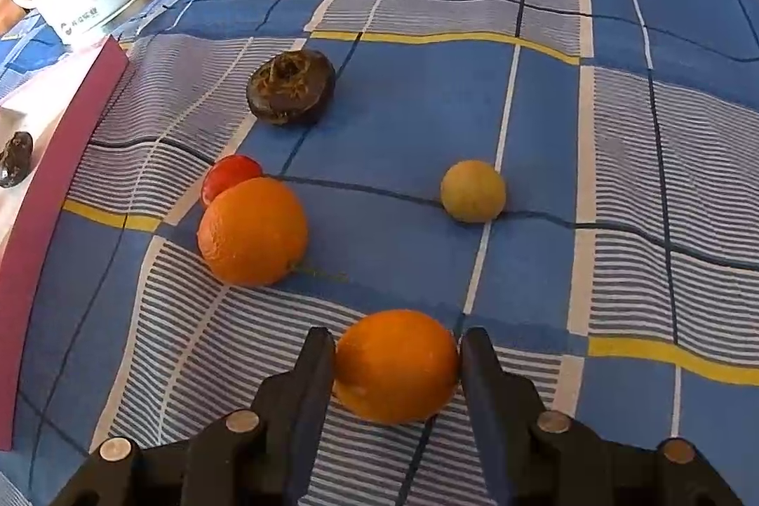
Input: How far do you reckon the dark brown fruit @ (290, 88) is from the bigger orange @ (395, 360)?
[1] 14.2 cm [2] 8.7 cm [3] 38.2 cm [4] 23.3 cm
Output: [1] 14.2 cm
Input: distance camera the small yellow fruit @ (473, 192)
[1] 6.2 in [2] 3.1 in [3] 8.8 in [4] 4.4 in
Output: [1] 6.2 in
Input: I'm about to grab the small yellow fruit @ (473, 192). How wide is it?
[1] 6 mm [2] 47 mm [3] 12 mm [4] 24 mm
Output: [4] 24 mm
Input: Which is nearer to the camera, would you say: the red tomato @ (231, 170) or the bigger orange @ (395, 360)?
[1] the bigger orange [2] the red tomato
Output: [1] the bigger orange
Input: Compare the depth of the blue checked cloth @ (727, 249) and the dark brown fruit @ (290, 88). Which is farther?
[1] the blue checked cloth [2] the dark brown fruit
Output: [2] the dark brown fruit
